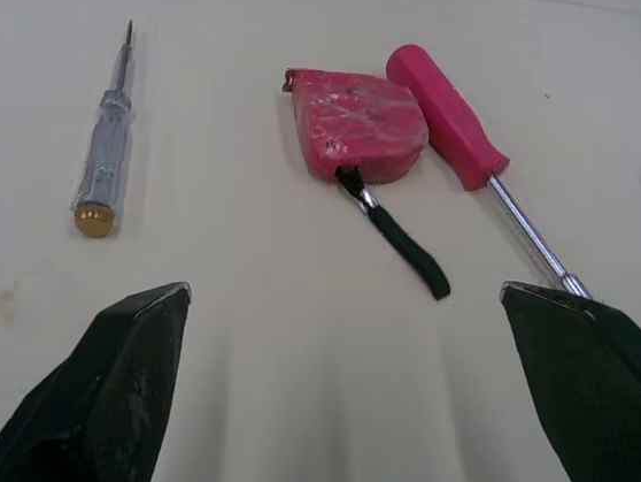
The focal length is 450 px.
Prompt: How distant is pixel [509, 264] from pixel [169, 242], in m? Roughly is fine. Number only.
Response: 0.13

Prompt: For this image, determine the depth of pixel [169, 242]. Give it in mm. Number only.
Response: 164

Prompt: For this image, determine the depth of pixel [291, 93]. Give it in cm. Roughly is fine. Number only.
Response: 22

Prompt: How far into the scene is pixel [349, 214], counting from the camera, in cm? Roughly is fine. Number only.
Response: 19

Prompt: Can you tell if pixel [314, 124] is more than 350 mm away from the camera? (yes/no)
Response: no

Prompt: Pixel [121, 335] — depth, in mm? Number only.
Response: 68

